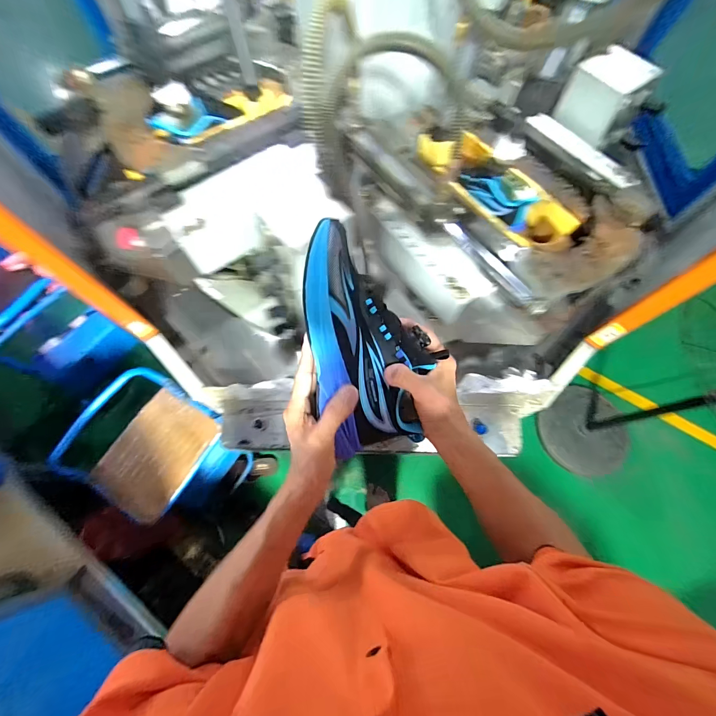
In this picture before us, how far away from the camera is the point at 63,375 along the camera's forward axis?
145.2 cm

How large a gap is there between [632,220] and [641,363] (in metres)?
1.150

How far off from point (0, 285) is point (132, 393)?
64.0 centimetres

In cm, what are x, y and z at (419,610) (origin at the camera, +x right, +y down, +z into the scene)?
(4.6, 19.0, 24.7)

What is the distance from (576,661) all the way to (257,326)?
85.5 cm

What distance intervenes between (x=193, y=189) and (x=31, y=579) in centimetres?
90.7

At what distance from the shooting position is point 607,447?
150.1 centimetres

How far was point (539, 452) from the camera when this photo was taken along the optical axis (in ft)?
4.989

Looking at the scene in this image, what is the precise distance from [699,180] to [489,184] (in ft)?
1.820

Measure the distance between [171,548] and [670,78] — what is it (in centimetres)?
256.9

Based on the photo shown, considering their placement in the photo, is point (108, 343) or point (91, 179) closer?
point (91, 179)

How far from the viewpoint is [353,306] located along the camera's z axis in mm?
337

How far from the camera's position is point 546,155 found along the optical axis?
0.760 m

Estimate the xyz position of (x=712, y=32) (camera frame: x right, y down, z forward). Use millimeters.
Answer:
(1172, -1076, 1087)

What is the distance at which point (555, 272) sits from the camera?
620mm

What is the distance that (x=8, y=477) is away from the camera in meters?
0.818

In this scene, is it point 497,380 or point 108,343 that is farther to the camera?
point 108,343

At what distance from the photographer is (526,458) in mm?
1578

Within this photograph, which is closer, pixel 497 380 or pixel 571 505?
pixel 497 380

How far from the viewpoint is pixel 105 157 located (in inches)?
29.81

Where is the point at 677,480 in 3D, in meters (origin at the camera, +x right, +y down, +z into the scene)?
(1.343, 0.517, 1.381)

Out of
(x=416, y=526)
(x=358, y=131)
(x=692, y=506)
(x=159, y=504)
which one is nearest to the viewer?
(x=416, y=526)

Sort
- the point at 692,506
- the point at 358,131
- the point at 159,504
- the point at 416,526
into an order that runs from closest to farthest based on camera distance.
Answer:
the point at 416,526 → the point at 358,131 → the point at 159,504 → the point at 692,506
